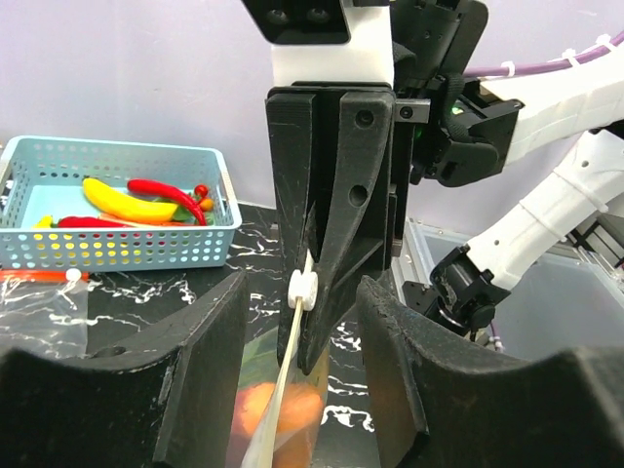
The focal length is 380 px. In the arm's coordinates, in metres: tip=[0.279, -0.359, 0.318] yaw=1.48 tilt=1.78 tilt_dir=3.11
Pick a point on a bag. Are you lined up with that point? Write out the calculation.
Bag: at (42, 302)
Where the gripper would land, going straight down: (285, 326)
Error right in the picture ~ -0.238 m
Error up in the picture ~ 0.193 m
Picture right, in the arm's axes = (cos(yaw), sin(yaw)) = (cos(1.48), sin(1.48)) = (0.091, 0.996)
Picture up, in the arm's axes = (-sin(yaw), cos(yaw)) = (-0.996, 0.091)
Move = error right * picture right + error up * picture up = -0.238 * (0.091, 0.996) + 0.193 * (-0.996, 0.091) = (-0.214, -0.219) m
Goal = tip + move = (0.279, -0.359) + (-0.214, -0.219) = (0.065, -0.578) m
Length of the move = sqrt((-0.214)**2 + (-0.219)**2) = 0.306 m
Lined up (within 0.02 m)? 0.306 >= 0.02, so no
